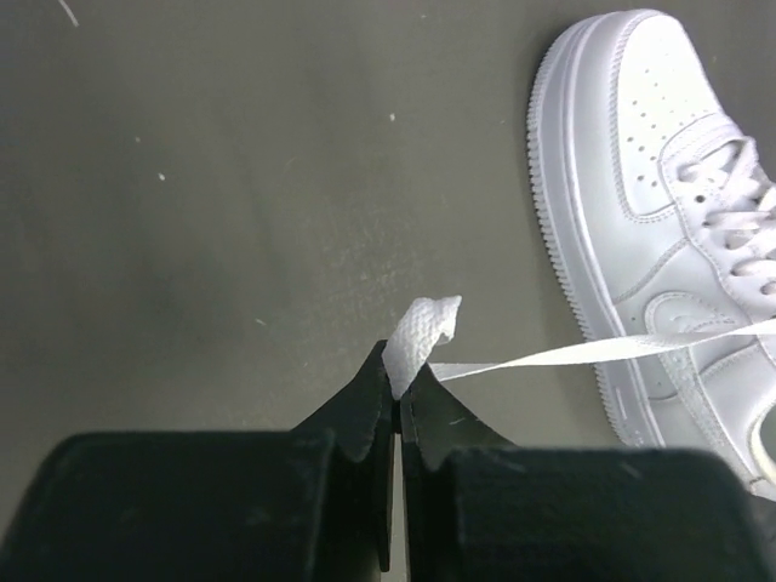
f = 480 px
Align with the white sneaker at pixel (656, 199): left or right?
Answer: Right
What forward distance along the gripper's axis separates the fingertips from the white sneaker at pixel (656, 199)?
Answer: 0.107 m
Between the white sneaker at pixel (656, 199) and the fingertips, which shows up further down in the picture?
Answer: The fingertips
